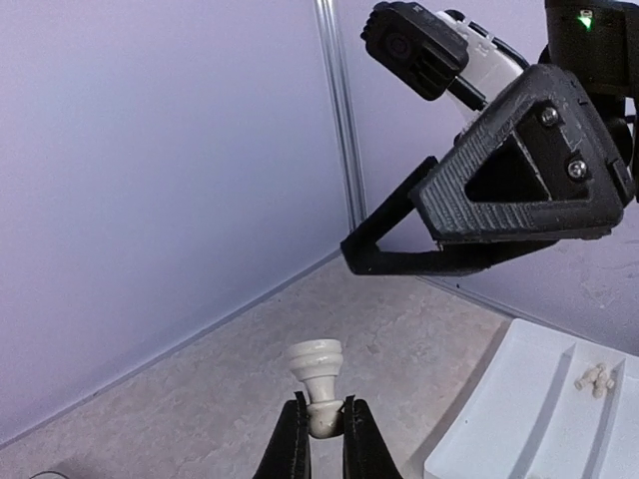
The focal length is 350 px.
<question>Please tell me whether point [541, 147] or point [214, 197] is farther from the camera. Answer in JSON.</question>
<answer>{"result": "point [214, 197]"}</answer>
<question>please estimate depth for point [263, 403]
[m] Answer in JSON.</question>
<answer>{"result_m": 0.441}</answer>
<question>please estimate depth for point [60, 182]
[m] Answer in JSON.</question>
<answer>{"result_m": 0.400}</answer>
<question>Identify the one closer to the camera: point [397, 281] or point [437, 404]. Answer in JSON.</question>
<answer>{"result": "point [437, 404]"}</answer>
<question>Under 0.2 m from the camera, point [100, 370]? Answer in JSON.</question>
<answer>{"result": false}</answer>
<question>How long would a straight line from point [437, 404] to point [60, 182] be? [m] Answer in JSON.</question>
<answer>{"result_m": 0.590}</answer>
